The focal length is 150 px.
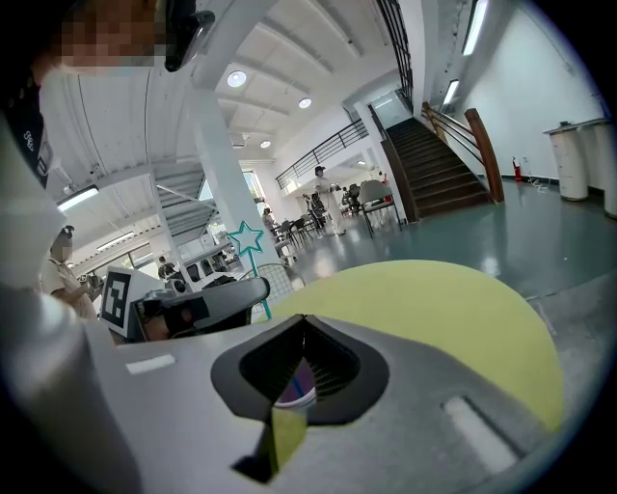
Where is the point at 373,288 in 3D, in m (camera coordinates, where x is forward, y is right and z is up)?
(0.331, 0.162, -0.114)

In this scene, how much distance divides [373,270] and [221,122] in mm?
1591

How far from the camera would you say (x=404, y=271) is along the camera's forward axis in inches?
13.01

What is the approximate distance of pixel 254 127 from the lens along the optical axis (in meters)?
5.468

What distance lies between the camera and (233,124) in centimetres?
472.5

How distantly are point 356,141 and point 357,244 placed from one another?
16.258ft

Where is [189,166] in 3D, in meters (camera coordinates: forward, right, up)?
(1.044, -1.105, 0.714)

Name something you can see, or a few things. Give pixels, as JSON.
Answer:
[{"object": "cup", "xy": [297, 389]}]

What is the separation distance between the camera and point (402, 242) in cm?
147.7

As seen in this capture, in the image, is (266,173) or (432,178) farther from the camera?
(266,173)

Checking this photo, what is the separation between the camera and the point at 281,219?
6.979 metres

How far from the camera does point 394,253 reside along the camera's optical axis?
1.354 meters

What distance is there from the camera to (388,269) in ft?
1.217

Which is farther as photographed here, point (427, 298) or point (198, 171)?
point (198, 171)

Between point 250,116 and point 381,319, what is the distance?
7.418 metres

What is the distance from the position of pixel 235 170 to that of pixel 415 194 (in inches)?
100.39

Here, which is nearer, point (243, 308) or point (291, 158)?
point (243, 308)

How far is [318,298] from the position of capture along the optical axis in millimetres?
381
